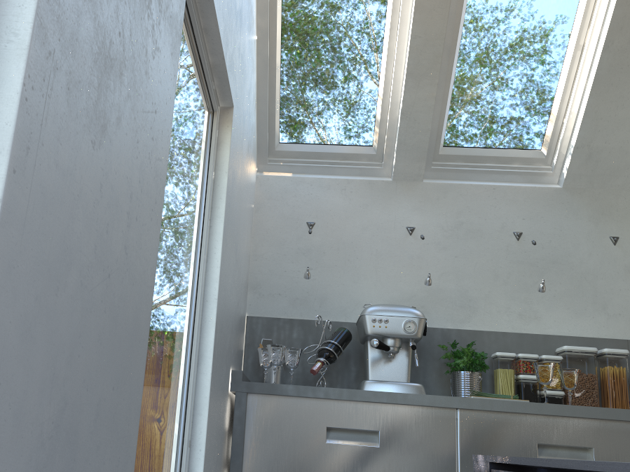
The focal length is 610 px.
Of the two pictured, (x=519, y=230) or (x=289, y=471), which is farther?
(x=519, y=230)

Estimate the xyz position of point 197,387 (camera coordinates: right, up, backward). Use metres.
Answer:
(-0.44, -0.56, -2.20)

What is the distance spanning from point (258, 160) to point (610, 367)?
2.24 meters

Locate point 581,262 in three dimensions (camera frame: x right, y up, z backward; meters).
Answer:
(1.49, -0.16, -3.64)

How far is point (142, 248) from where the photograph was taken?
1219 mm

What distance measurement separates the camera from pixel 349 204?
3724 millimetres

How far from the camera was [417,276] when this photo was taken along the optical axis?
11.8 ft

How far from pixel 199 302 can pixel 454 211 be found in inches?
77.2

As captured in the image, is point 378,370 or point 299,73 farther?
point 299,73

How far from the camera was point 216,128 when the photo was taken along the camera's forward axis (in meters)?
2.51

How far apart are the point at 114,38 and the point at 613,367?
3.13 metres

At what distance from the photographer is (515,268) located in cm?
362

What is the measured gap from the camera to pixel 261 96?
11.9 feet

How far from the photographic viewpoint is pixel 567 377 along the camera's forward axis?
305 centimetres

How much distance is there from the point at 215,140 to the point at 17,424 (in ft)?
6.30

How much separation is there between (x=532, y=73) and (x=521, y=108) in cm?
20

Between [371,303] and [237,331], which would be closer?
[237,331]

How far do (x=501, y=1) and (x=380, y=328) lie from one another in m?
1.86

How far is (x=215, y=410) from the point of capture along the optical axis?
7.75 ft

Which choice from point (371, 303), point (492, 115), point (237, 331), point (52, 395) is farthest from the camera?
point (492, 115)

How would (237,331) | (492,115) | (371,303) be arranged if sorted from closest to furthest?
(237,331) → (371,303) → (492,115)

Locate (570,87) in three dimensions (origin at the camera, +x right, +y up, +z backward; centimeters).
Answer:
(141, 81, -367)

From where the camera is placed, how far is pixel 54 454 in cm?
79
